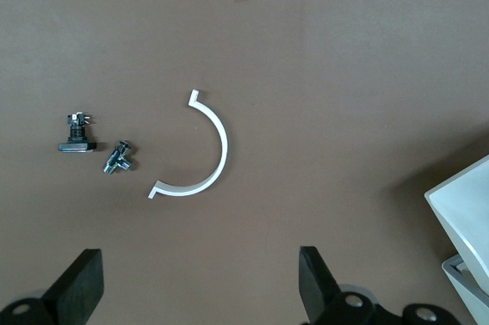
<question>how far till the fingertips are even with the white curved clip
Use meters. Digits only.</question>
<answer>0.39</answer>
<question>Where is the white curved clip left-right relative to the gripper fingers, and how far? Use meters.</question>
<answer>0.09 to the left</answer>
